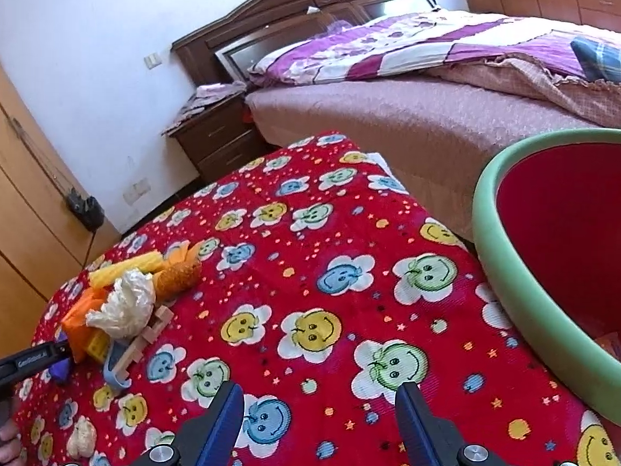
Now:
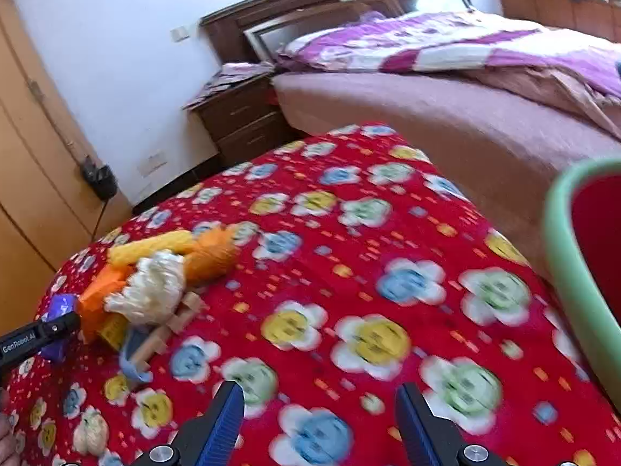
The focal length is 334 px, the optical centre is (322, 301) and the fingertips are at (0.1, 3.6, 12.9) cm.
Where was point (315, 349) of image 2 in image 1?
[262, 343]
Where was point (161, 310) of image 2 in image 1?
[135, 322]
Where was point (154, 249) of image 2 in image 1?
[126, 269]
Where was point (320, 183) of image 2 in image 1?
[274, 195]
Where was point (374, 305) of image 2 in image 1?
[312, 299]
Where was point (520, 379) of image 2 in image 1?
[446, 352]
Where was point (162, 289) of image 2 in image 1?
[134, 303]
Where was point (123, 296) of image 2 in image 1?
[100, 312]
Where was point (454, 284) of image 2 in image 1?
[385, 272]
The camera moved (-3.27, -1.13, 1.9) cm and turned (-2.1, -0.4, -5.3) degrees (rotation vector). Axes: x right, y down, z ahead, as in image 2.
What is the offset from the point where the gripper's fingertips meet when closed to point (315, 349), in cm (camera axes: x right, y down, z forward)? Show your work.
In image 1: (262, 343)
Lens distortion: small
Without the rotation = (262, 343) rotated by (2.1, 0.4, 5.3) degrees = (262, 325)
Parallax in x = 262 - 315 = -53 px
Pixels from centre = 262 - 322 = -60 px
Depth = (focal length · move right - pixels from centre · move ahead) / parallax = (334 · (-3.27) - (-60) · 1.9) / (-53) = (-1092.18 - (-114)) / (-53) = -978.18 / (-53) = 18.5 cm
Right of the camera = (x - centre x) · depth / focal length = (315 - 322) · 18.5 / 334 = -0.4 cm
Down from the camera = (y - centre y) · depth / focal length = (349 - 301) · 18.5 / 334 = 2.7 cm
From the fingertips = (right, down, depth) - fingertips = (-0.4, 2.7, 18.5) - (0.1, 3.6, 12.9) = (-0.5, -0.9, 5.6) cm
Between the fingers? no
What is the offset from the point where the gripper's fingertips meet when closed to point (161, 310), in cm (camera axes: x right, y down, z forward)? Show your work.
In image 1: (135, 322)
Lens distortion: too large to triangulate
Depth by eye ≈ 21.6 cm
Right of the camera ≈ -11.3 cm
Down from the camera ≈ 0.6 cm
From the fingertips = (right, down, depth) - fingertips = (-11.3, 0.6, 21.6) - (0.1, 3.6, 12.9) = (-11.4, -3.0, 8.7) cm
Between the fingers? no
